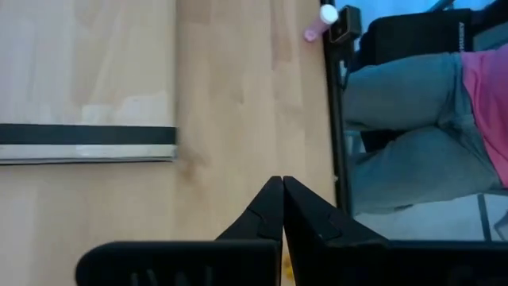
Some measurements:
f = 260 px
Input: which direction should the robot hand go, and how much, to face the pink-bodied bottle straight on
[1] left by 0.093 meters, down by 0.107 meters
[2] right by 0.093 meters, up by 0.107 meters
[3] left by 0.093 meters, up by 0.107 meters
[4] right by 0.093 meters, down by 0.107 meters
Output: [2]
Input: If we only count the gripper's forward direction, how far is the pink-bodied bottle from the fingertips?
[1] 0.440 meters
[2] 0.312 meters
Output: [2]
